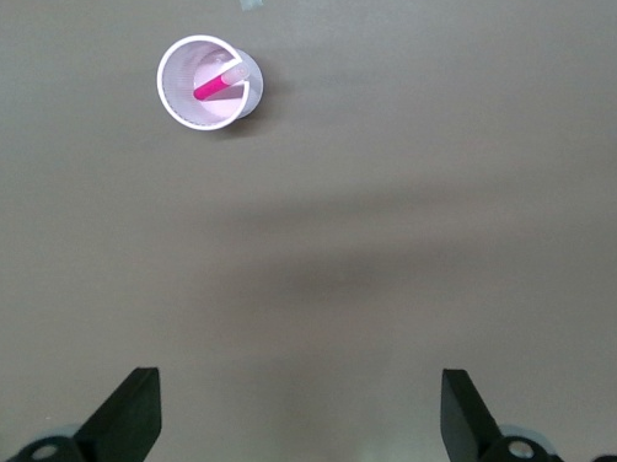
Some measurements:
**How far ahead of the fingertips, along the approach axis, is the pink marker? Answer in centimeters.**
29.4 centimetres

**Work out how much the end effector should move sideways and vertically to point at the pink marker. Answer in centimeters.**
Left by 7.9 centimetres; up by 15.4 centimetres

